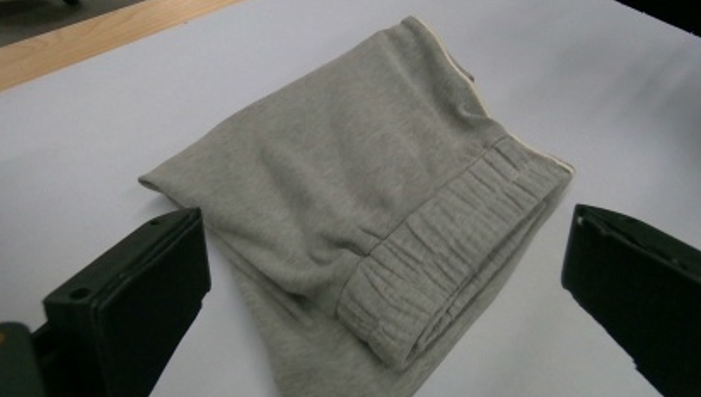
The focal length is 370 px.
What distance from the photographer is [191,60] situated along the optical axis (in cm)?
31.3

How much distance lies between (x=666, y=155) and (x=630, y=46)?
0.476 feet

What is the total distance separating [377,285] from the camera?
17.5 cm

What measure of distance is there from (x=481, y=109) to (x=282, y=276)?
0.551 ft

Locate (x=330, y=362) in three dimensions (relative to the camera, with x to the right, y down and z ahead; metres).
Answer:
(-0.010, 0.076, 0.172)

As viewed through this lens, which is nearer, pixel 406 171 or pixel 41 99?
pixel 406 171

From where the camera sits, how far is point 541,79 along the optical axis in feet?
1.084

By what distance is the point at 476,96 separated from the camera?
0.248m

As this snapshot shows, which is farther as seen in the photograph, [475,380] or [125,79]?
[125,79]

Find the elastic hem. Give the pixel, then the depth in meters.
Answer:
(428, 266), 0.184 meters

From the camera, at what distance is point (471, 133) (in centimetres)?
24.2

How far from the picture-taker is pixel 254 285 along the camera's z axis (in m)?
0.196

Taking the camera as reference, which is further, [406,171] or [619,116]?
[619,116]

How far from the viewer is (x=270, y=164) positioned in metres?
0.232

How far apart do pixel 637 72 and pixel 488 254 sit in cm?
28.7

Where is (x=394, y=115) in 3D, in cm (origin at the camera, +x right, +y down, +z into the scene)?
(3.0, -5.7, 25.1)

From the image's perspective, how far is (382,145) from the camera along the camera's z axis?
22.4 cm

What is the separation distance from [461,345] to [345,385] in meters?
0.069
